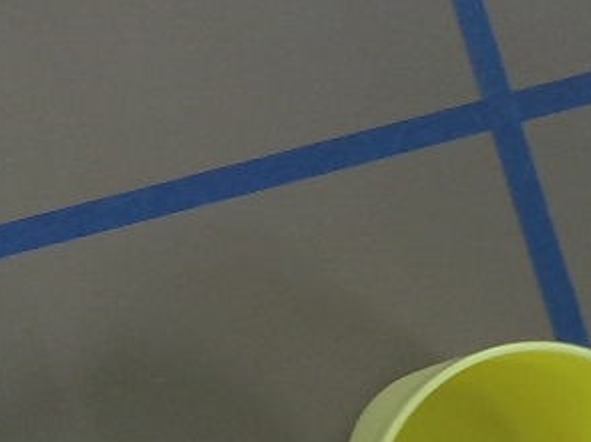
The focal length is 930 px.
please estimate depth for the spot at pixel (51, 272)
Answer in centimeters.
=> approx. 27.4 cm
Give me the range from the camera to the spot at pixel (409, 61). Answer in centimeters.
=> approx. 29.2 cm
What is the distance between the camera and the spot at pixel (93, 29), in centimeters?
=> approx. 28.3 cm
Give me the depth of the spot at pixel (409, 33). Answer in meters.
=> approx. 0.293 m
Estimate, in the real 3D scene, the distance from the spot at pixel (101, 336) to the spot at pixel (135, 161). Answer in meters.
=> approx. 0.053 m
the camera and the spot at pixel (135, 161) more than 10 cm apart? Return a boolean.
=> true
